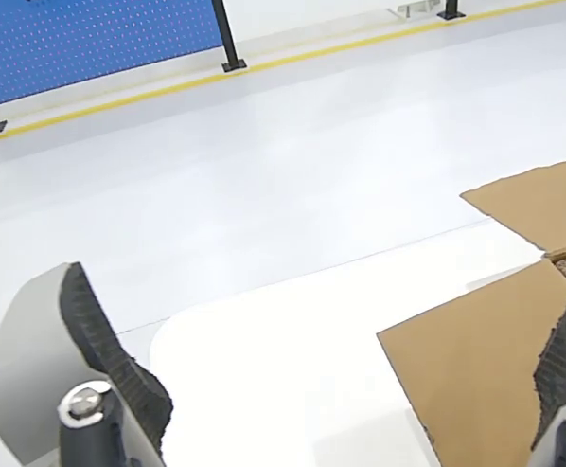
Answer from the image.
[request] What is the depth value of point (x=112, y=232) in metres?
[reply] 1.77 m
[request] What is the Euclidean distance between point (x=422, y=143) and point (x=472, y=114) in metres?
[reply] 0.33 m
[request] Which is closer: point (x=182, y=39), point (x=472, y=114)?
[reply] point (x=472, y=114)
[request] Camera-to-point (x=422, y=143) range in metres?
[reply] 1.87 m
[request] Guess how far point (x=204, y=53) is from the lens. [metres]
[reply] 2.76 m
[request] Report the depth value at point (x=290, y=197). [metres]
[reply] 1.74 m
